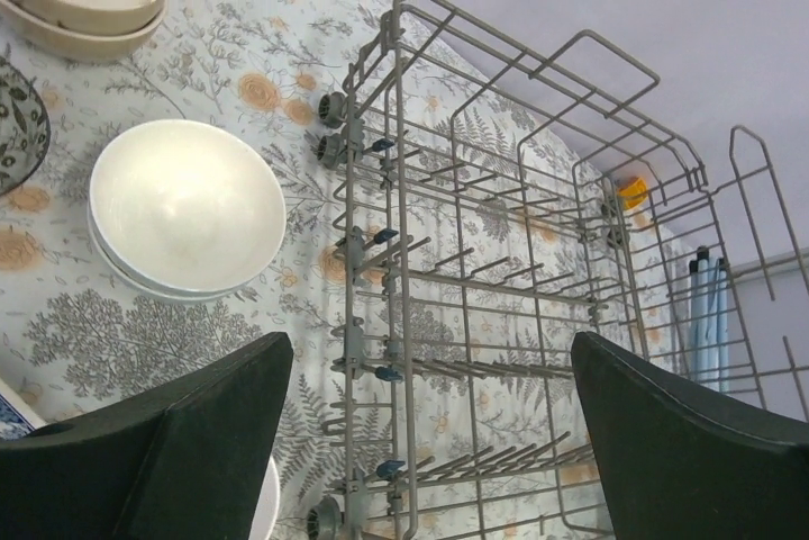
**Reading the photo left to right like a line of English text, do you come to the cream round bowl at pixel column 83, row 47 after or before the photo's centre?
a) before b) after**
a) before

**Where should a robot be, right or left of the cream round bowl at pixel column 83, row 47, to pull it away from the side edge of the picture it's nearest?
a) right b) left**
a) right

